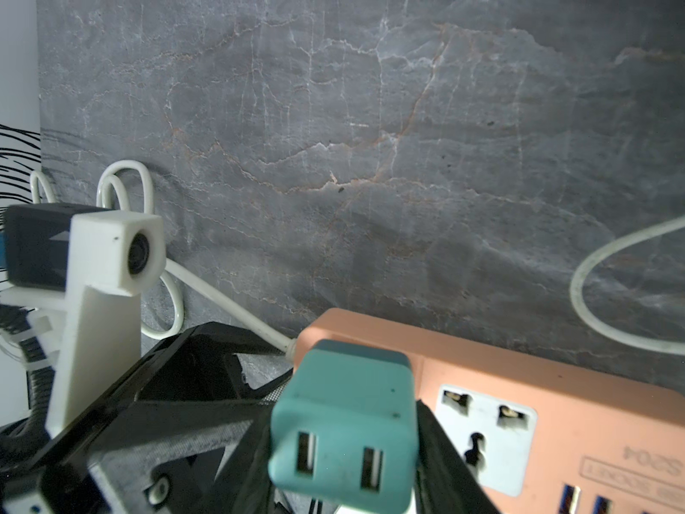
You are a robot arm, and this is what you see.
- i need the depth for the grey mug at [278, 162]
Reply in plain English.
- I don't see any grey mug in this image.
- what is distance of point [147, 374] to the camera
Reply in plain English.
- Point [147, 374] lies at roughly 5.3 in from the camera.
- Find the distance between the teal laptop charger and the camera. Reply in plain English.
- From the lens, the teal laptop charger is about 3.0 in away.
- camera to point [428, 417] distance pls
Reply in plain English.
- The distance between the camera and point [428, 417] comes out to 3.3 in.
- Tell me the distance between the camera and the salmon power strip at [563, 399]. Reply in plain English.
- The salmon power strip at [563, 399] has a depth from the camera of 3.8 in.
